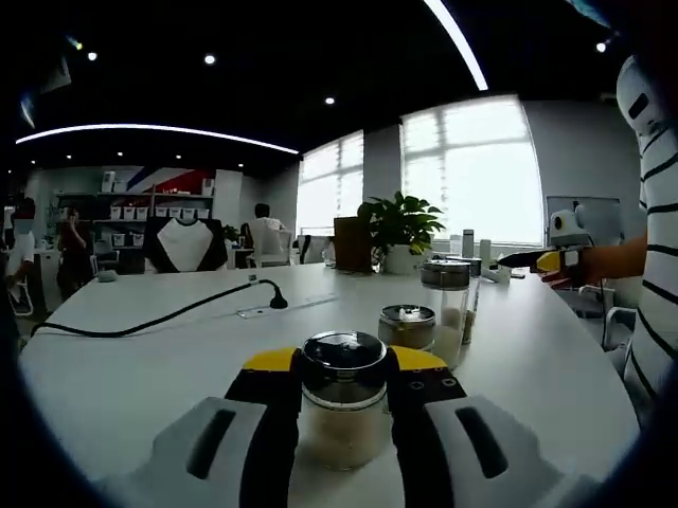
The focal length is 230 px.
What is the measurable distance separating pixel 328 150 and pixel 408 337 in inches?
162.52

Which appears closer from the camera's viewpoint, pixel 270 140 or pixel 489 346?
pixel 489 346

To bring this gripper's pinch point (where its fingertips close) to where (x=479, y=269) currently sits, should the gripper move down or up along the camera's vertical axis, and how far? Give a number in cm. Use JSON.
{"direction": "up", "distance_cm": 2.6}

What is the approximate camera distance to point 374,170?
3011 mm

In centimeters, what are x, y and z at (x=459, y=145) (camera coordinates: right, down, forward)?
(134.8, -125.8, 218.2)

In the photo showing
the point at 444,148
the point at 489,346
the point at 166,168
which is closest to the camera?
the point at 489,346

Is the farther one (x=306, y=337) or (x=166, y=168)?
(x=166, y=168)

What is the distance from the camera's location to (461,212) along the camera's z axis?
2.248 m

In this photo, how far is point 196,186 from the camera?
159.93 inches

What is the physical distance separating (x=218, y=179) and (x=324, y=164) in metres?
2.575

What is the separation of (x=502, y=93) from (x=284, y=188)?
14.715 feet

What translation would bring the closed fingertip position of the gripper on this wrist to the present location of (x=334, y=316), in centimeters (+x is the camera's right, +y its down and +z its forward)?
(-1.9, 7.0, 27.3)

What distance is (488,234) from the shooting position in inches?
80.34

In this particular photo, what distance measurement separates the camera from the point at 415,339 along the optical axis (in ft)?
0.460

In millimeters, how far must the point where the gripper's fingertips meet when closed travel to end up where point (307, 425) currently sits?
89

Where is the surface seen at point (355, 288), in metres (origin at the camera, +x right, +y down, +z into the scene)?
(0.029, 0.109, 0.652)

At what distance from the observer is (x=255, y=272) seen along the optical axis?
88.5cm

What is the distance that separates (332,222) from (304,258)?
5.713 feet

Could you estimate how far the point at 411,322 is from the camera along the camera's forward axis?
0.142m

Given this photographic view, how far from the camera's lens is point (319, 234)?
12.944 ft

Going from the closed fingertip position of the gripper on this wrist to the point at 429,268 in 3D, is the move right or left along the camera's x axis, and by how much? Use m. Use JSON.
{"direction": "right", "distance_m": 0.086}

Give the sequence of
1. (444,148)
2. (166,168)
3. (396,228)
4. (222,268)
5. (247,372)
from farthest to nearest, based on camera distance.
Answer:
(166,168), (444,148), (222,268), (396,228), (247,372)

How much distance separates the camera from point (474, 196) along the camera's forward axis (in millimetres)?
2130

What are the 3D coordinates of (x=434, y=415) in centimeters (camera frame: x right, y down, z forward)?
(2.6, 4.8, 4.8)

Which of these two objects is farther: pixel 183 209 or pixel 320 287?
pixel 183 209

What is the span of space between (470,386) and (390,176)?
2.935m

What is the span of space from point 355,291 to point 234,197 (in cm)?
498.9
